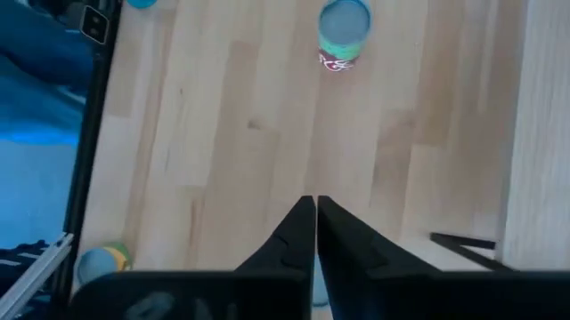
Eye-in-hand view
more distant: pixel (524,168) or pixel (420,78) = Pixel (420,78).
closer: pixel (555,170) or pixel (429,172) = Pixel (555,170).
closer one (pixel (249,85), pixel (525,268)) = Pixel (525,268).
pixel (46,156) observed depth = 1.38 m.
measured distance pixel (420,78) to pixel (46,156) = 1.66 m.
